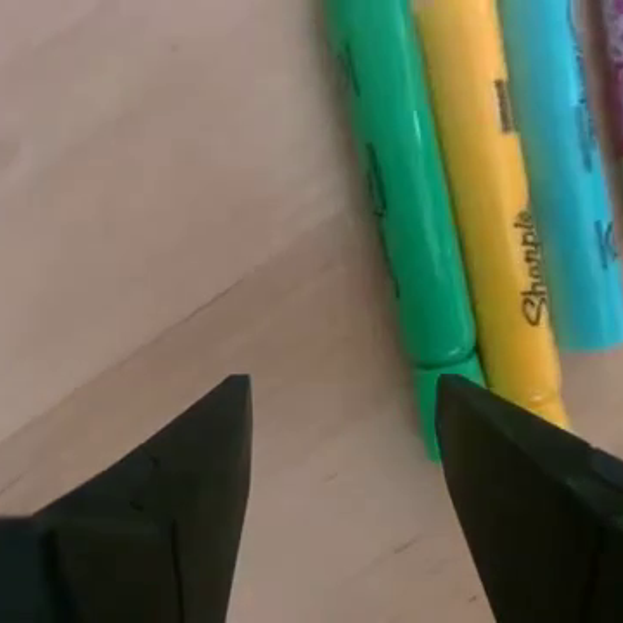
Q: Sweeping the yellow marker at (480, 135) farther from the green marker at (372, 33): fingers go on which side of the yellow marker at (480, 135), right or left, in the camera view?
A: left
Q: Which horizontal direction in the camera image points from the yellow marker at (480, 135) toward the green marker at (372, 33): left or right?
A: left
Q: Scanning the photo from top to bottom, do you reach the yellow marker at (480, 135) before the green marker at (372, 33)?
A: no
